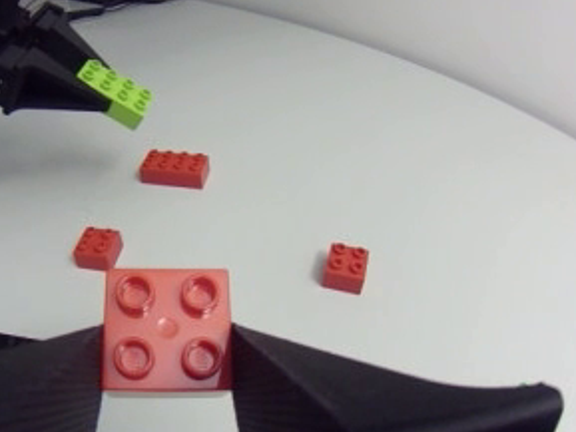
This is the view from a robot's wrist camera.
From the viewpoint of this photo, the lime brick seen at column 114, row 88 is thirty-two centimetres away.
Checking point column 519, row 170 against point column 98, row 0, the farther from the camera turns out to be point column 98, row 0.
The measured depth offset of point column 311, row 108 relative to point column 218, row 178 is eleven centimetres.
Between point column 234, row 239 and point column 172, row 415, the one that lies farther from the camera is point column 234, row 239.
